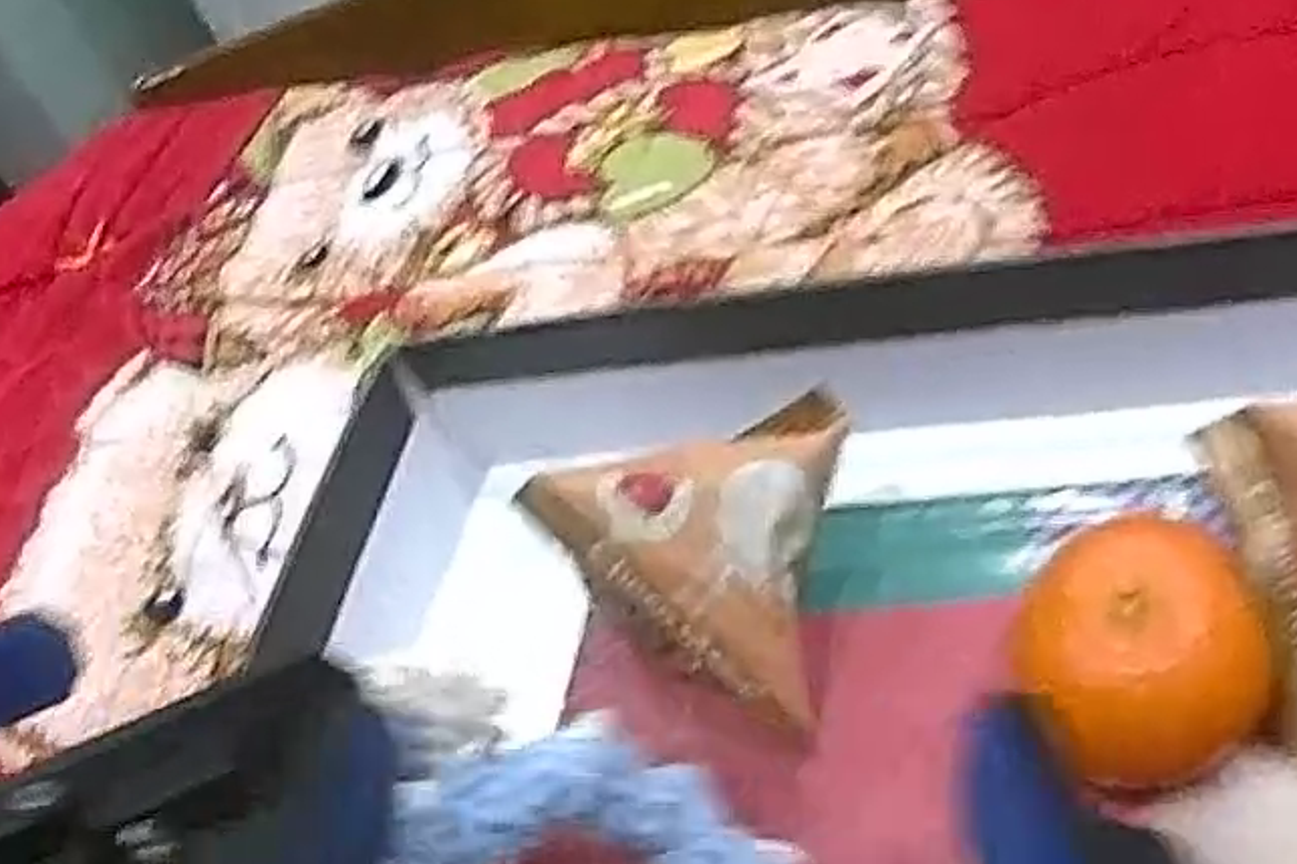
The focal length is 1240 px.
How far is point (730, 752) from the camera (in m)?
0.20
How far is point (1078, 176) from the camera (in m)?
0.27
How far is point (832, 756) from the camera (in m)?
0.19
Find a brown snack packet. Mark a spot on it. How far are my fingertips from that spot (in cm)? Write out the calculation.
Where the fingertips would meet: pixel (693, 733), depth ≈ 12.9 cm
Brown snack packet: pixel (693, 538), depth ≈ 19.0 cm
Forward = object depth - fingertip depth = 19.0 - 12.9 = 6.1 cm
Right of the fingertips ≈ 0.1 cm
Down from the fingertips ≈ -1.4 cm
Distance = sqrt(forward^2 + right^2 + down^2) = sqrt(6.1^2 + 0.1^2 + (-1.4)^2) = 6.3 cm
